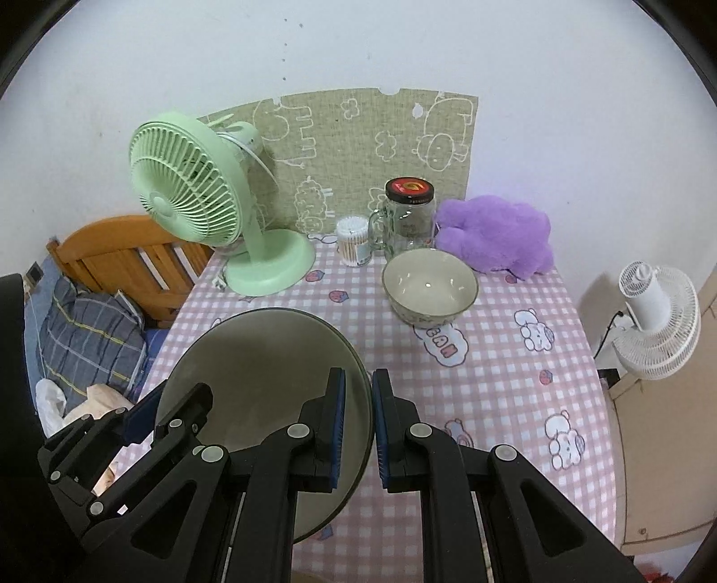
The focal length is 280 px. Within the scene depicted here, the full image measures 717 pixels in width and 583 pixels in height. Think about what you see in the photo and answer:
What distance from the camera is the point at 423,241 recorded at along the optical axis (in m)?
0.406

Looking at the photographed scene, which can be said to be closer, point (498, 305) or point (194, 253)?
point (498, 305)

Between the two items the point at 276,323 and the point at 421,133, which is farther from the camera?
the point at 421,133

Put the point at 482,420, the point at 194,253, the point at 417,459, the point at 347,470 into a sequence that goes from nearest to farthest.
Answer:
1. the point at 417,459
2. the point at 347,470
3. the point at 482,420
4. the point at 194,253

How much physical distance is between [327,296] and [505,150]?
1.288 ft

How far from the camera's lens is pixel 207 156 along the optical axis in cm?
22.0

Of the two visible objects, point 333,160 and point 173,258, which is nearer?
point 333,160

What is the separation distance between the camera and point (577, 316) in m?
0.364

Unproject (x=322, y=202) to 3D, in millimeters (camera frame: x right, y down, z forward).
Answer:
(-63, -200, 495)

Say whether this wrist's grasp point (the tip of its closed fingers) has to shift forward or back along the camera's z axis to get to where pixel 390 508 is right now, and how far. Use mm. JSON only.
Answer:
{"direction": "forward", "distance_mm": 104}

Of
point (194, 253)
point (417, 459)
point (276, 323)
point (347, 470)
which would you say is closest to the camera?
point (417, 459)

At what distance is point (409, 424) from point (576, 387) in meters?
0.372

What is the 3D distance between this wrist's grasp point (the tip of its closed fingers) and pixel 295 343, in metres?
0.036

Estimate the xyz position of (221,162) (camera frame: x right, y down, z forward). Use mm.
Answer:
(-139, -150, 231)

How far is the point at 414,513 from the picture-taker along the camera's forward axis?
0.227m

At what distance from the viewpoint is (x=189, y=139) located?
20.5 cm

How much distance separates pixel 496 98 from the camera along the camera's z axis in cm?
29.6

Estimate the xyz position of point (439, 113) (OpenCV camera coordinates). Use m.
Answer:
(0.130, -0.303, 0.339)

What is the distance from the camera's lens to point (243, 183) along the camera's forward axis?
0.268m

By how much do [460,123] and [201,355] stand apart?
458 millimetres

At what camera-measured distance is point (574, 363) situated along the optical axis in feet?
1.027

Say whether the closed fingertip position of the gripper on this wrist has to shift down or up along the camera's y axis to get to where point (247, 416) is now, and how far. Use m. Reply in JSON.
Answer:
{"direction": "down", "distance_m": 0.027}

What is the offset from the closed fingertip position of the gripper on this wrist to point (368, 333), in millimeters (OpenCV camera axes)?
(15, -1, 251)

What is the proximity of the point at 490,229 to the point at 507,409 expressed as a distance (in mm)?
278

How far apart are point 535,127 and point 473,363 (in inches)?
15.82

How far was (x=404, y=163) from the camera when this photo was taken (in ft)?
1.372

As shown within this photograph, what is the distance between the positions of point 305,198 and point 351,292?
212 mm
